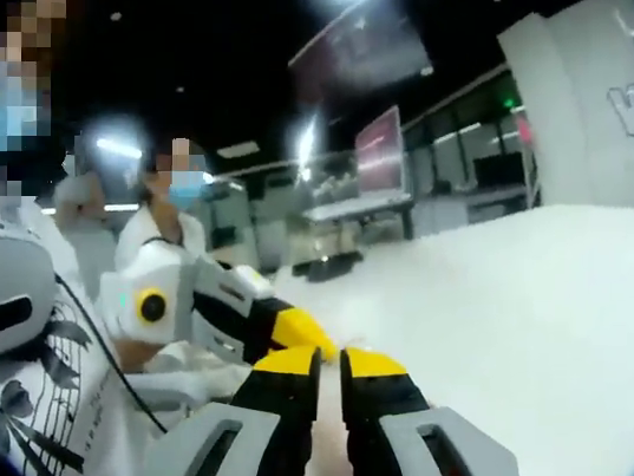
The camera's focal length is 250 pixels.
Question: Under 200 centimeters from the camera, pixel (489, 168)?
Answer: No

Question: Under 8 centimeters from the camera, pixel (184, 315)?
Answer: No

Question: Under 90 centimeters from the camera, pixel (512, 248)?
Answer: Yes

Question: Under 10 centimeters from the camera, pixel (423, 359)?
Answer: No

